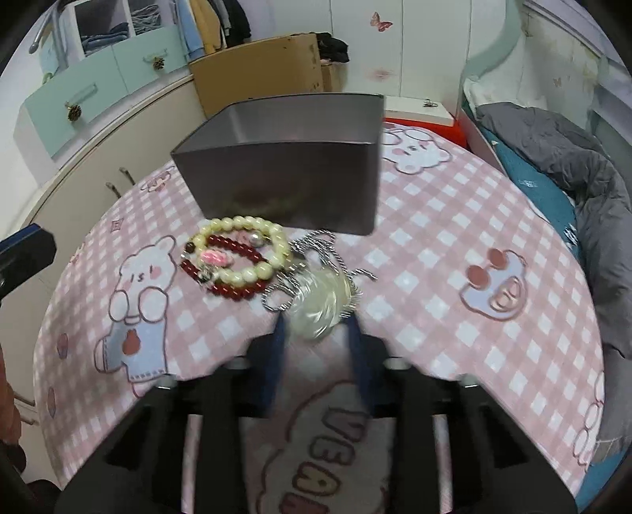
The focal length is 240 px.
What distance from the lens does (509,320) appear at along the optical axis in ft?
0.36

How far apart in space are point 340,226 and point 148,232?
0.596 ft

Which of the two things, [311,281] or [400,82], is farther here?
[400,82]

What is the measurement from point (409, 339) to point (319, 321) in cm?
4.9

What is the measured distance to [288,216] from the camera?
16.4cm

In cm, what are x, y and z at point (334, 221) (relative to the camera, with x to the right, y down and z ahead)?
(1.2, -2.4, 15.7)

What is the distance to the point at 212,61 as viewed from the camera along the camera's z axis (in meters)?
0.61

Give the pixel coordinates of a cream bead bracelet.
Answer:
(245, 247)

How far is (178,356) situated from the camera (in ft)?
0.41

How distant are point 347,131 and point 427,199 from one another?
89 millimetres

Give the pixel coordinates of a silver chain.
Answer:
(316,245)

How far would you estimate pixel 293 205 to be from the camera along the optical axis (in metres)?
0.15

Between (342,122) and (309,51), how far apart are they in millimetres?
846

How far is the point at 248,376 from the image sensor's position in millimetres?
75

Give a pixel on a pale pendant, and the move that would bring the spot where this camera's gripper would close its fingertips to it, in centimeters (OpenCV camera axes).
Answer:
(320,301), offset (0.2, -1.3, 0.4)

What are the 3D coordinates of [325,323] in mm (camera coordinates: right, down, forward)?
(5, 34, 125)

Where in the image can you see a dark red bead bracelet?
(237, 292)

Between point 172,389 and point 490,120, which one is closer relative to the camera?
point 172,389

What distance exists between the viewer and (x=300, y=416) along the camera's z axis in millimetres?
100

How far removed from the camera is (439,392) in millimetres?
66

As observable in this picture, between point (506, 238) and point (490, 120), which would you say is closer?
point (506, 238)
